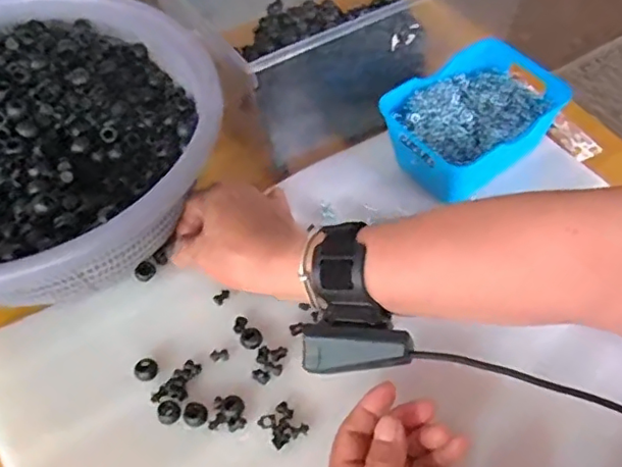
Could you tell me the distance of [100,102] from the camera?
488 millimetres

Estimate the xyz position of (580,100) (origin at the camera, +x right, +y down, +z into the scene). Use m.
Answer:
(0.646, -0.319, 1.354)

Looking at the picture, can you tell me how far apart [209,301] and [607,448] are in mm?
308

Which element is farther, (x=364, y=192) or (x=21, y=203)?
(x=364, y=192)

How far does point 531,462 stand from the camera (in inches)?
14.76

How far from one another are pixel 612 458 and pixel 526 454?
0.06m

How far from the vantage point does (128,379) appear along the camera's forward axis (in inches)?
16.89

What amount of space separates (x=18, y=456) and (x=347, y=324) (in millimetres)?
218

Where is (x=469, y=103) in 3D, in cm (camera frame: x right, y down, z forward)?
(14.2, -11.5, 51.5)

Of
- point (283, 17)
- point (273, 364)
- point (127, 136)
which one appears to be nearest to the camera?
point (273, 364)

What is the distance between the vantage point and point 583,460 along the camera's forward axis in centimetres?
37.2

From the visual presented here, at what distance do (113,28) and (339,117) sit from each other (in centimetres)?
20.7

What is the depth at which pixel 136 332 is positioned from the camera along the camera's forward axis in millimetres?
455

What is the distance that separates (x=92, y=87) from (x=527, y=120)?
357 mm

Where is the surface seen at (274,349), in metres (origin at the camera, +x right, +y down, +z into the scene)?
(-0.025, 0.085, 0.436)

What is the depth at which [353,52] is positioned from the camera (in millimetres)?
591

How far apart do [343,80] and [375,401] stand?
33.6 cm

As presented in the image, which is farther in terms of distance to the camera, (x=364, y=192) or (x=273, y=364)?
(x=364, y=192)

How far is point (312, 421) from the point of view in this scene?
40.1 cm

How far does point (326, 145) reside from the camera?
0.57 metres

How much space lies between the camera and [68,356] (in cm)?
44.5

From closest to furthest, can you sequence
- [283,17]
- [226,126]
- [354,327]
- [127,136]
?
1. [354,327]
2. [127,136]
3. [226,126]
4. [283,17]

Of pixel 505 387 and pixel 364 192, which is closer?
pixel 505 387
